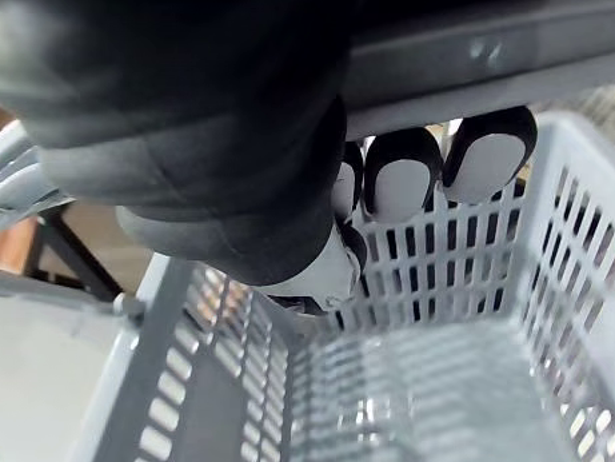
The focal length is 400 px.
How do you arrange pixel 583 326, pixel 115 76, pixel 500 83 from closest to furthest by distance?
pixel 115 76, pixel 500 83, pixel 583 326

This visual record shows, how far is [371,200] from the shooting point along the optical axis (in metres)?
0.11

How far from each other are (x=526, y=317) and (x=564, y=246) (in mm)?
98

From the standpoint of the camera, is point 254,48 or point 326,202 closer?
point 254,48

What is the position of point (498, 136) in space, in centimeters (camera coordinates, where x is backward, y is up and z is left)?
(-9.3, 2.2, -4.4)

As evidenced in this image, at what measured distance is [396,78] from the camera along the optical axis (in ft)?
0.23

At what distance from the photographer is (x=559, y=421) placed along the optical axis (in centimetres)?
28.6

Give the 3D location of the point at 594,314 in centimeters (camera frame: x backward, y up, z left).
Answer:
(-23.1, -5.0, -17.2)

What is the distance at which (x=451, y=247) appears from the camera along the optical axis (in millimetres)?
312

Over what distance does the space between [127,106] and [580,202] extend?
0.25 m

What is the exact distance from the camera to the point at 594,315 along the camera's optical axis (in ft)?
0.76

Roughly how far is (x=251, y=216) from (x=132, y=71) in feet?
0.09

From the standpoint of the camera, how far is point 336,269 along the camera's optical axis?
10.6 cm

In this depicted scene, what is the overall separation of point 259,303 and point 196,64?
28.3 cm

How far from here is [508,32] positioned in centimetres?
6.4

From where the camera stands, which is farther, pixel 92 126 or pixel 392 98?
pixel 392 98

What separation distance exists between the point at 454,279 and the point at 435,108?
0.900ft

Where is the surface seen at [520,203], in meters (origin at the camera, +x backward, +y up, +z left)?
(-0.281, 0.019, -0.151)

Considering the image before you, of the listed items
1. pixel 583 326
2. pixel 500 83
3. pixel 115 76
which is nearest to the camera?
pixel 115 76

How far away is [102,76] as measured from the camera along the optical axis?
47 mm

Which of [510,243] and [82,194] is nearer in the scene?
[82,194]

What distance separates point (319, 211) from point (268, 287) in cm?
2.7

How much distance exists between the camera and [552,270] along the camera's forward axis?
10.75 inches
